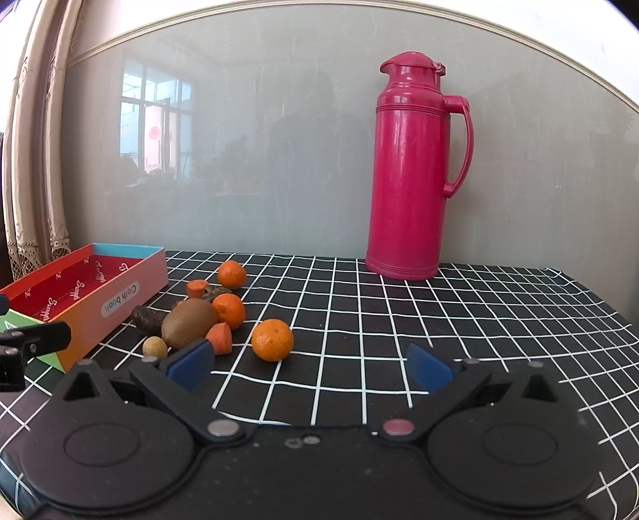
The checked tablecloth at column 439, row 320 lies at roughly 0.346 m from the camera.
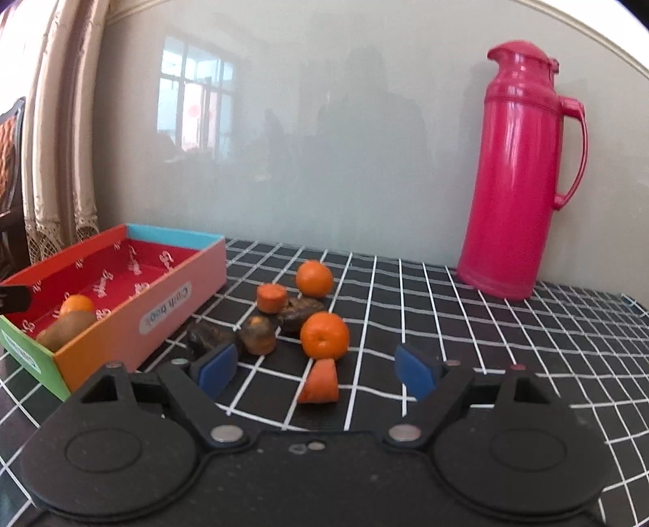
The tall pink thermos jug at column 515, row 178 lies at roughly 0.319 m from the camera.
